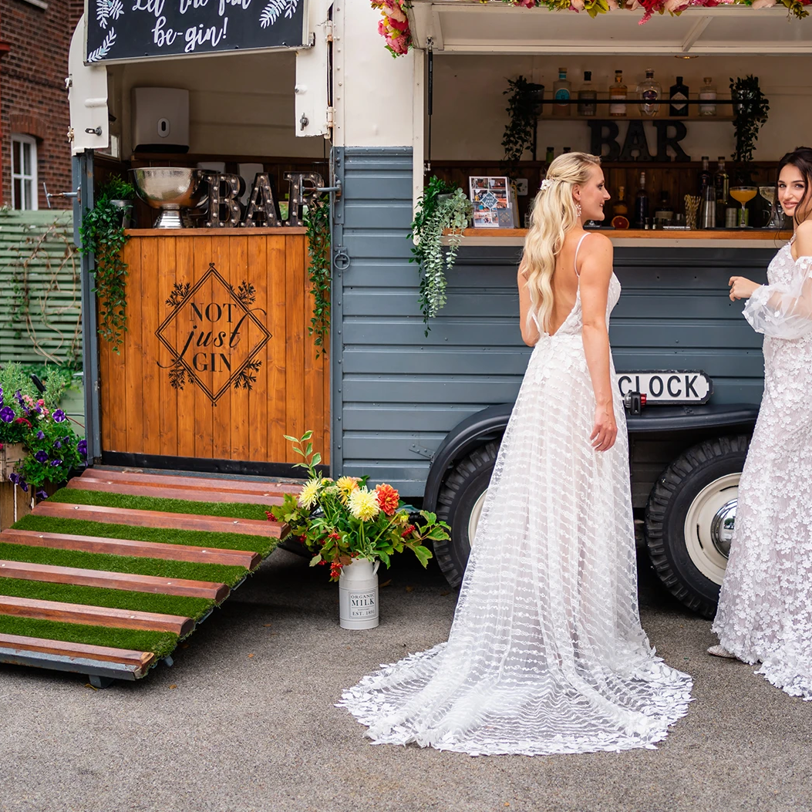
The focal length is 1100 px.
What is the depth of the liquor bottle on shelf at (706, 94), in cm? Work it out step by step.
Opposite edges: (707, 76), (707, 117)
Physical size: about 22.6 cm
Apparent size = 117 - 76 = 41 px
Depth = focal length * physical size / apparent size = 1100 * 22.6 / 41 = 606.3 cm
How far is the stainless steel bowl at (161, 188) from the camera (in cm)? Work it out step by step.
Opposite edges: (133, 180), (199, 180)
Physical size: about 32.3 cm
Apparent size = 199 - 133 = 66 px
Depth = focal length * physical size / apparent size = 1100 * 32.3 / 66 = 538.3 cm
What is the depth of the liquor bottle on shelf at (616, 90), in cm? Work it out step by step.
Opposite edges: (618, 69), (618, 117)
Physical size: about 26.8 cm
Apparent size = 117 - 69 = 48 px
Depth = focal length * physical size / apparent size = 1100 * 26.8 / 48 = 614.2 cm
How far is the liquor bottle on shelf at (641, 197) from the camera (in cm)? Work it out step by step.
Opposite edges: (641, 171), (641, 229)
Physical size: about 31.4 cm
Apparent size = 229 - 171 = 58 px
Depth = focal length * physical size / apparent size = 1100 * 31.4 / 58 = 595.5 cm
